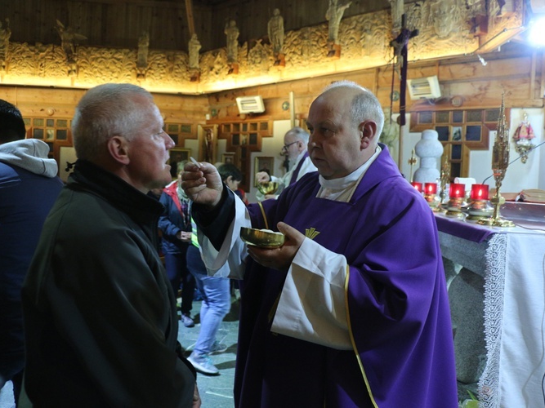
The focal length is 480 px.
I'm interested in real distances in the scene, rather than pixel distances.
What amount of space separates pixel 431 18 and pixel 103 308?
308 inches

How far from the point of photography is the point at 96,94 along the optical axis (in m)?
1.42

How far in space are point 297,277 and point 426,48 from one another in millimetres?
7074

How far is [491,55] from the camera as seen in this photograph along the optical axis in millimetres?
7280

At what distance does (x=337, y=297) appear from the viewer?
170cm

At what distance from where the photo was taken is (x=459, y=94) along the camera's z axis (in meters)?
7.61

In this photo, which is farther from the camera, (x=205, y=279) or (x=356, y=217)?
(x=205, y=279)

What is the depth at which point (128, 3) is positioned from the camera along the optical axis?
11513mm

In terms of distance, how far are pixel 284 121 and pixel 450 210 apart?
22.6ft

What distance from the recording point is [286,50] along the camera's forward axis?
385 inches

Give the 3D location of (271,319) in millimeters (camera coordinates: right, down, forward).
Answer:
(-3, 465, 1927)

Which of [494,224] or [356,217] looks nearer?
[356,217]

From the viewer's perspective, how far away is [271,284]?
2.08m

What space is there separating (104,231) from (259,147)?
9343 mm

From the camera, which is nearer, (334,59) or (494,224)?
(494,224)

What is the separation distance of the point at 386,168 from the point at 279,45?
8298mm

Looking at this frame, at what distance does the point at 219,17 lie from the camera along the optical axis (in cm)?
1180

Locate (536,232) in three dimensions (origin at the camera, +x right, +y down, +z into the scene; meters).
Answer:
(1.39, 0.15, 2.52)

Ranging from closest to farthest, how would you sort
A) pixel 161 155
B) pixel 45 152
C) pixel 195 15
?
pixel 161 155
pixel 45 152
pixel 195 15

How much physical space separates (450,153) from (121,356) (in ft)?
24.1

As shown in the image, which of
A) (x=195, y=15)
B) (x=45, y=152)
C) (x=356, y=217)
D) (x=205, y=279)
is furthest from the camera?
(x=195, y=15)

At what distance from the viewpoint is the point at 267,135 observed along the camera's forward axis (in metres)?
10.3

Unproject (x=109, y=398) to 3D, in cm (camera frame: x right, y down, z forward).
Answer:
(-41, 49, 120)
